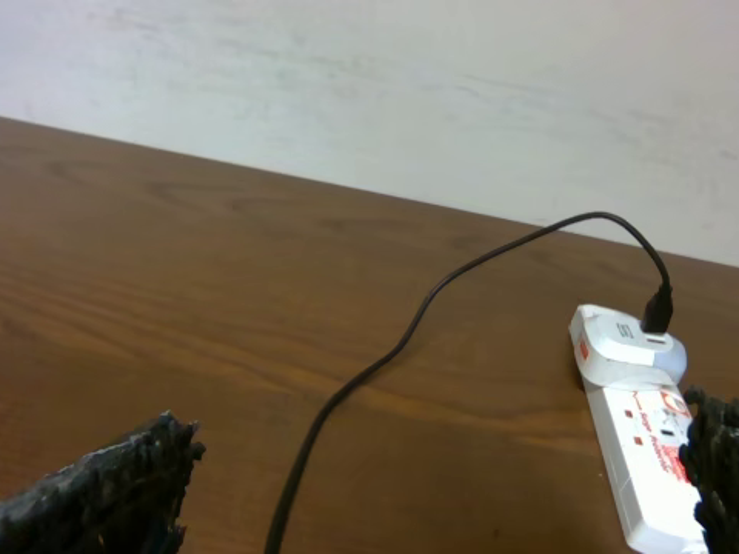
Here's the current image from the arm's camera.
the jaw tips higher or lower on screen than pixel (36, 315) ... lower
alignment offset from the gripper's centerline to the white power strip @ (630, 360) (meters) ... 0.133 right / 0.116 down
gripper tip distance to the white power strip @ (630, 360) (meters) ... 0.269
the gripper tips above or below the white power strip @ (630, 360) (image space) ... below
